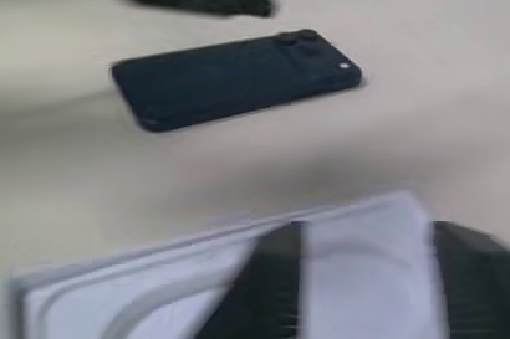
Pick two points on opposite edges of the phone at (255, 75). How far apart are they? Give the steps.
Real span ~ 15.2 cm
Edge pixels: (125, 99), (349, 59)
Apparent span = sqrt((349 - 125)**2 + (99 - 59)**2) = 228 px
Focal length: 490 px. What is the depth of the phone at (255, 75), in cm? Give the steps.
Depth = focal length * real span / apparent span = 490 * 15.2 / 228 = 32.7 cm
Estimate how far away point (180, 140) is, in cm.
27.7
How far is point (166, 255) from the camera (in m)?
0.209
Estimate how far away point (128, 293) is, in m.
0.196
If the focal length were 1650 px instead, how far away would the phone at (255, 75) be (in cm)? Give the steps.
Depth = focal length * real span / apparent span = 1650 * 15.2 / 228 = 110.0 cm
